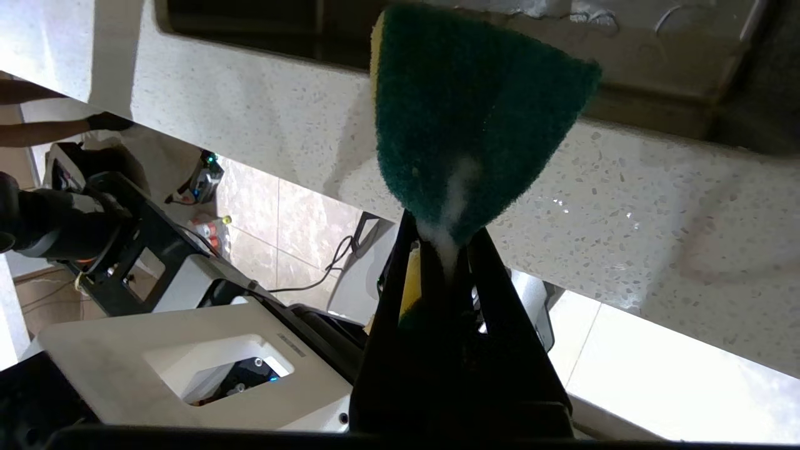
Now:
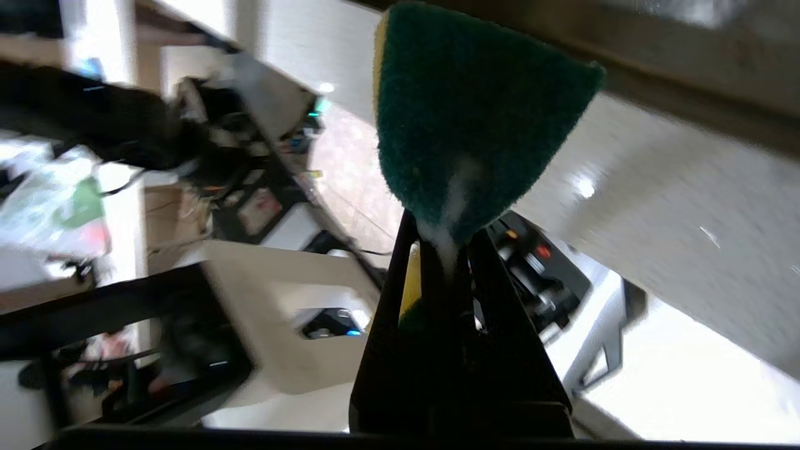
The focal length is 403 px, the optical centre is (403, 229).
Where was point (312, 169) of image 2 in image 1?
[221, 216]
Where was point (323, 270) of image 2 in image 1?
[220, 324]
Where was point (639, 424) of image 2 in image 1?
[584, 388]
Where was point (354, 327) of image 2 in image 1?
[273, 374]
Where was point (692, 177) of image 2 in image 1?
hidden
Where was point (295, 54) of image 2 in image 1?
[146, 101]
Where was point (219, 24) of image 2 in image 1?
[57, 81]
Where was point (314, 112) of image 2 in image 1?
[211, 157]
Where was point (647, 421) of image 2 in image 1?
[590, 384]
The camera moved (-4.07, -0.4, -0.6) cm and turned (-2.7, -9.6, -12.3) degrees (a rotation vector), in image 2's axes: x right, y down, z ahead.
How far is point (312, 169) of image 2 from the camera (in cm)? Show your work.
Match in image 1: (221, 216)
Lens distortion: small
Corrected for the turn = (221, 216) rotated by (2.7, 9.6, 12.3) degrees = (305, 169)
Parallax in x = 305 - 312 = -7 px, too small to triangulate
Depth by eye ≈ 197.7 cm
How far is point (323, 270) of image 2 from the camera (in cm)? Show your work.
Match in image 1: (220, 324)
Lens distortion: small
Corrected for the turn = (220, 324) rotated by (2.7, 9.6, 12.3) degrees = (284, 268)
Parallax in x = 284 - 323 = -39 px
Pixels from centre = 284 - 403 = -119 px
Depth = (focal length · move right - pixels from centre · move ahead) / parallax = (403 · (-4.07) - (-119) · (-0.6)) / (-39) = (-1640.21 - 71.4) / (-39) = -1711.61 / (-39) = 43.9 cm
